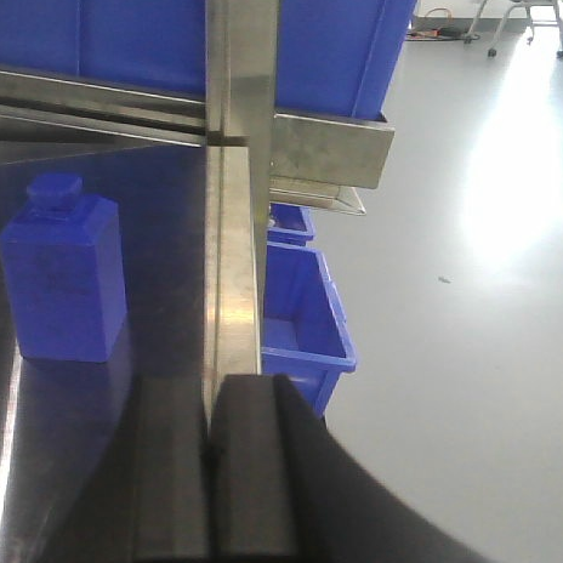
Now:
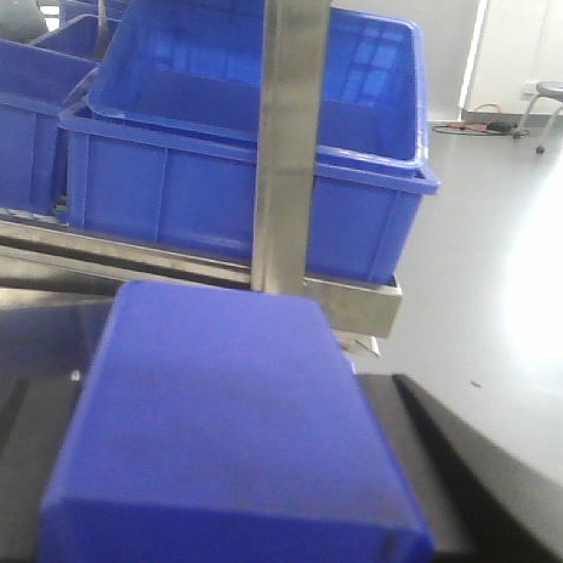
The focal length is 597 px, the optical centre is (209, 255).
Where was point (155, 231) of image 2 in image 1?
[77, 61]
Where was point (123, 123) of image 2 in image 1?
out of view
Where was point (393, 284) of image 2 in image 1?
[382, 120]
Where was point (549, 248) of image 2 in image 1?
[507, 145]
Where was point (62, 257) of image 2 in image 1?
out of view
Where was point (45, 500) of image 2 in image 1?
on the gripper
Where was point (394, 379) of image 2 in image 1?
on the gripper
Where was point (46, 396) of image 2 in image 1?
on the gripper
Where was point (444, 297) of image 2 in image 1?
[406, 198]
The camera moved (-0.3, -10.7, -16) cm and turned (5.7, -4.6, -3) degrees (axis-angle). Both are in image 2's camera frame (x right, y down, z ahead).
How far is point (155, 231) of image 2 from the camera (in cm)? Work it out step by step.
Same point in image 1: (77, 61)
Lens distortion: small
Without the rotation = (77, 61) rotated by (-5.7, 4.6, 3) degrees = (138, 122)
Shift in y = 122 - 231 = -109 px
Pixels from centre = 122 - 255 = -133 px
Depth = (focal length * move down - pixels from centre * move ahead) / shift = (597 * (-10.7) - (-133) * (-16)) / (-109) = (-6387.9 - 2128) / (-109) = -8515.9 / (-109) = 78.1 cm
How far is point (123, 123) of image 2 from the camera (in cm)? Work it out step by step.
Same point in image 1: out of view, so can't triangulate
Estimated depth ≈ 74.2 cm
